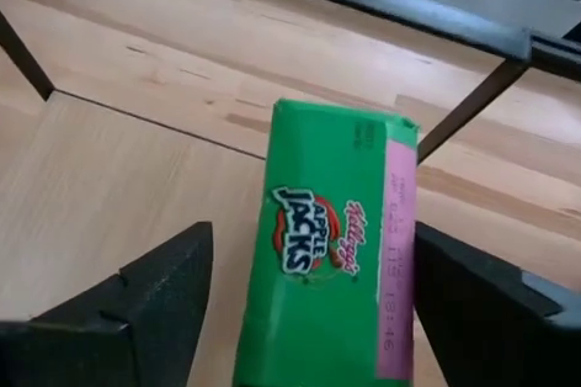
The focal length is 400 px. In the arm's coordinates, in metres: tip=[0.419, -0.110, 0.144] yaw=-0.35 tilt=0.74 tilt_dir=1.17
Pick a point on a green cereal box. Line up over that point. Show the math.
Green cereal box: at (334, 253)
Spot straight below the gripper: (313, 236)
Gap right in the image ≈ 0.001 m
Gap up in the image ≈ -0.008 m
Image right, in the arm's axes = (cos(yaw), sin(yaw)) = (cos(-0.35), sin(-0.35)) = (0.939, -0.343)
Image up, in the arm's axes = (-sin(yaw), cos(yaw)) = (0.343, 0.939)
Move = gap right · image right + gap up · image up = 0.001 · (0.939, -0.343) + (-0.008) · (0.343, 0.939) = (-0.002, -0.008) m
Goal = tip + move = (0.419, -0.110) + (-0.002, -0.008) = (0.417, -0.118) m
Distance to move = √((-0.002)² + (-0.008)²) = 0.008 m
Lined up before the move (within 0.02 m)? 0.008 < 0.02, so yes
